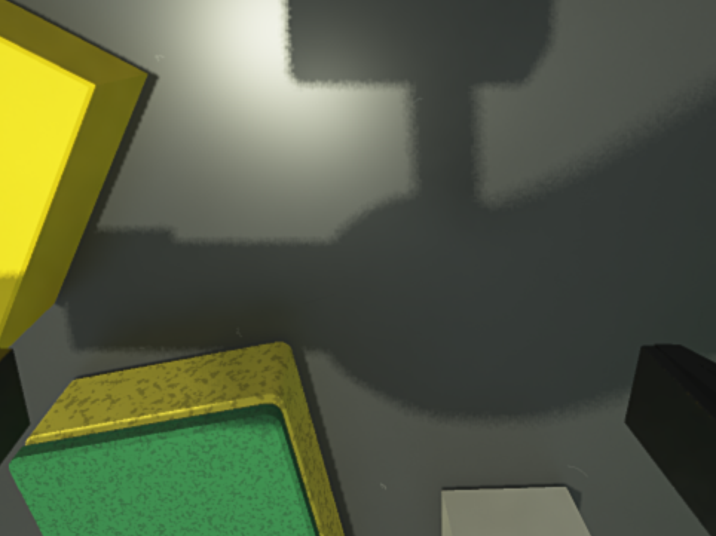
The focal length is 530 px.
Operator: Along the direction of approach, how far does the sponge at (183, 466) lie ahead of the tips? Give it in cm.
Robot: about 1.9 centimeters
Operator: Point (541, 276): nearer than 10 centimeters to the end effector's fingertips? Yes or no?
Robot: yes
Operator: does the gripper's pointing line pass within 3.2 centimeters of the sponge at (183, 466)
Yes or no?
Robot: no
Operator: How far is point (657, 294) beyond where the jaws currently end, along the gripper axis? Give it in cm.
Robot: about 4.8 centimeters
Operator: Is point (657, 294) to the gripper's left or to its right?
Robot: right
